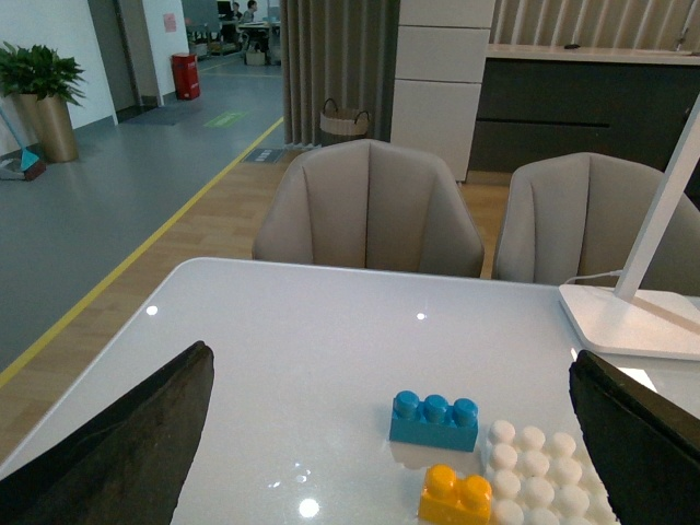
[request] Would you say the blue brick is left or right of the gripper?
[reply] right
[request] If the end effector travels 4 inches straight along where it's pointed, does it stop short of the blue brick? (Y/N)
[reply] Y
